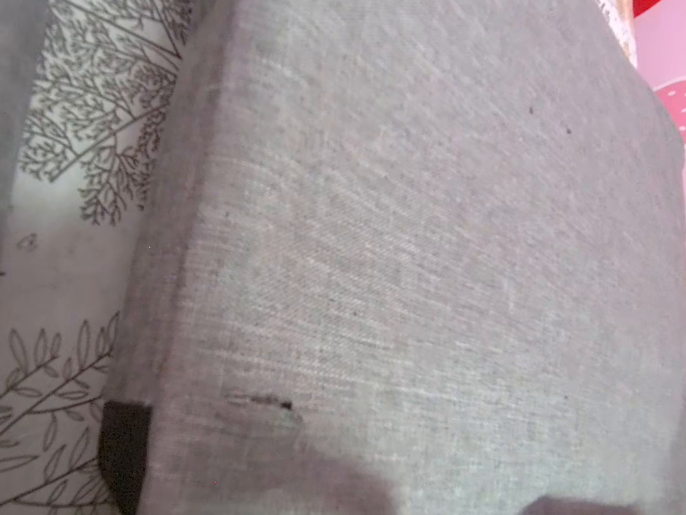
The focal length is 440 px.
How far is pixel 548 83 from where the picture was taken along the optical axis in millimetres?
184

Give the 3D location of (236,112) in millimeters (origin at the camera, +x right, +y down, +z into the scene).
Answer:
(-21, -26, 85)

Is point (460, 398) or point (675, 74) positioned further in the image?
point (675, 74)

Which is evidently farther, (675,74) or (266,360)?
(675,74)

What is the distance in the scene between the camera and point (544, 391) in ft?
0.51

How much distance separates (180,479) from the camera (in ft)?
0.23

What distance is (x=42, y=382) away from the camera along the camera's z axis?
76 mm

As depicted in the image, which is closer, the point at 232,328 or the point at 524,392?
the point at 232,328

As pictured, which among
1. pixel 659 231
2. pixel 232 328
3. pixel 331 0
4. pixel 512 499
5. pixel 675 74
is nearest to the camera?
pixel 232 328

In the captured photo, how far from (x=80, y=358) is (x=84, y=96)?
0.05m

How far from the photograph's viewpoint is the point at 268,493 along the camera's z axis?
8.2 cm

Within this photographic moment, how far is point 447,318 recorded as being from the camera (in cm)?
11.7

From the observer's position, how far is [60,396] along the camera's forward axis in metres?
0.08

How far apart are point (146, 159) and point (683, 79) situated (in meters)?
0.56

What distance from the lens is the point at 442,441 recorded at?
0.370 ft

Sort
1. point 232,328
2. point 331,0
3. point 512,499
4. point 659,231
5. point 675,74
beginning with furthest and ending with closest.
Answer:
point 675,74
point 659,231
point 512,499
point 331,0
point 232,328

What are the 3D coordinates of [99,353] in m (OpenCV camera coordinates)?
(-0.051, 0.019, 0.084)

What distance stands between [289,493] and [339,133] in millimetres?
72

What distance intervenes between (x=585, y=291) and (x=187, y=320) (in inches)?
6.83

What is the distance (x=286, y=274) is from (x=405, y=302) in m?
0.03

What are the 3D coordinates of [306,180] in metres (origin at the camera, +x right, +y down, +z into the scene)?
(-0.008, -0.014, 0.092)

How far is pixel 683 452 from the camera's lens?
31.4cm

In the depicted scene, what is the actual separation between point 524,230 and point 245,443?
117 millimetres
